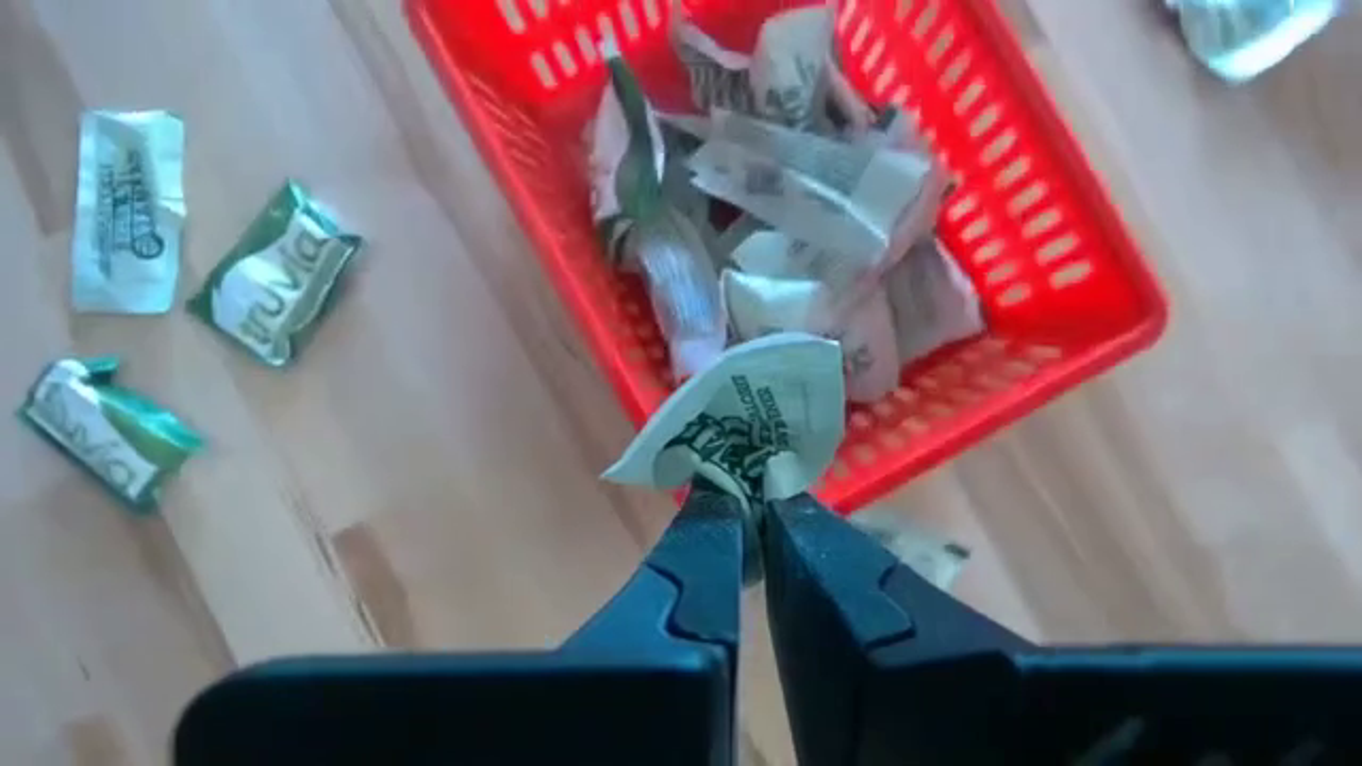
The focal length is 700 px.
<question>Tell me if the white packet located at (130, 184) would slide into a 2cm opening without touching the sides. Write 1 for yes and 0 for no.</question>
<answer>0</answer>
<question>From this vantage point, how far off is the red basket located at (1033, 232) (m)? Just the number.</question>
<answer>0.170</answer>
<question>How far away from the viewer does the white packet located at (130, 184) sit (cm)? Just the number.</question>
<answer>21.2</answer>
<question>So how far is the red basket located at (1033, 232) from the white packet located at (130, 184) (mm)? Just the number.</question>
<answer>261</answer>
